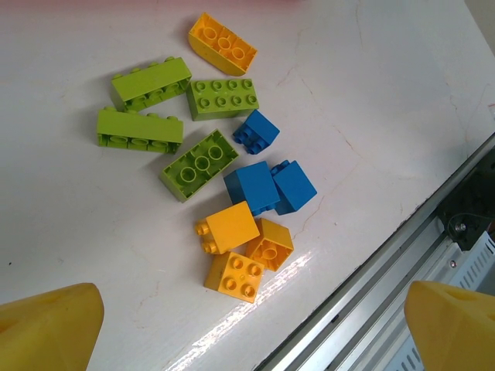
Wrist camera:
Does the gripper's pointing line pass within 2 cm of the small blue brick seen at column 257, row 133?
A. No
B. Yes
=> B
The green brick seen at column 128, row 131 to the right of fingertips?
A. Yes
B. No
=> B
Compared with the long green lego seen at column 186, row 175, is the gripper farther left?
A. Yes
B. No
=> B
